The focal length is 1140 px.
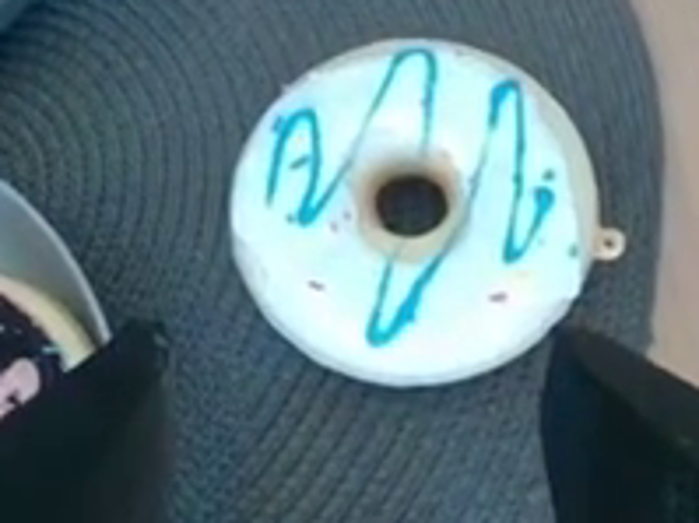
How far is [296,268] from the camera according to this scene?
254mm

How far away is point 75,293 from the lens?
0.864ft

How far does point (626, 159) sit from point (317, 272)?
0.085 meters

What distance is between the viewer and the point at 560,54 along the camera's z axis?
0.295 m

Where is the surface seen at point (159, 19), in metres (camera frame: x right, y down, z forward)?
(-0.053, -0.068, 0.313)

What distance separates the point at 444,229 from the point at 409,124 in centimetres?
2.6

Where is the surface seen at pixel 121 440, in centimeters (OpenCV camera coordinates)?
(-1.7, 1.3, 8.3)

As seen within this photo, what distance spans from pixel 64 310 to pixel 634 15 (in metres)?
0.161

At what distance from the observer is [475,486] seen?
26.1cm

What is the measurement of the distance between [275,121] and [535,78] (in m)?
0.072

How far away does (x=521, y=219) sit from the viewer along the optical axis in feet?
0.832

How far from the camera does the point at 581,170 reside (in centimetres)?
26.0

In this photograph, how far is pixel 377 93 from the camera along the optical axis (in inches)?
10.37

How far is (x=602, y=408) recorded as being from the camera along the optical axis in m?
0.094

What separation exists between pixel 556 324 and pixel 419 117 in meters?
0.056

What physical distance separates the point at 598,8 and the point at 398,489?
0.133m

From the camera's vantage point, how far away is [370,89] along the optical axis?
264mm

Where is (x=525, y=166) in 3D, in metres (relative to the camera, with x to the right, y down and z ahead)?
(0.038, -0.021, 0.257)
